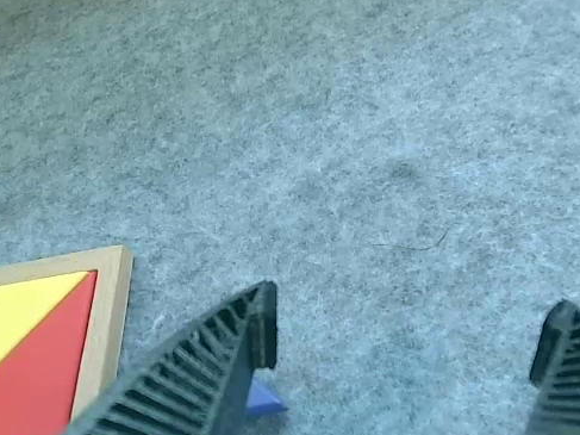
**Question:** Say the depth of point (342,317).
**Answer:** Looks like 18.5 centimeters.

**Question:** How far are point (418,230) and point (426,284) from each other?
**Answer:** About 2.1 centimeters apart.

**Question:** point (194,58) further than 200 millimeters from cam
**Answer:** Yes

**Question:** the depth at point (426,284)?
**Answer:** 18.2 centimeters, roughly.

